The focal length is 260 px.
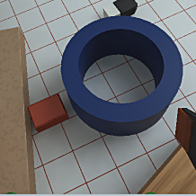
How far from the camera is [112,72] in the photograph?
0.282m

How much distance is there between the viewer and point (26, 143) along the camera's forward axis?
0.766 feet

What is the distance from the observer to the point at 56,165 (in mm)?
249

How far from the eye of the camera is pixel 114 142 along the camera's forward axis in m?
0.255

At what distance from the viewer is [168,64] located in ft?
0.753

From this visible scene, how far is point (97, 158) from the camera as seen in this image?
250 millimetres

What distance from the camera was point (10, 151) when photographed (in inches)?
9.08

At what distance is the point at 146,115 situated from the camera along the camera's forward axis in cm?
21.3

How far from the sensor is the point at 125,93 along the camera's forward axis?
10.74 inches
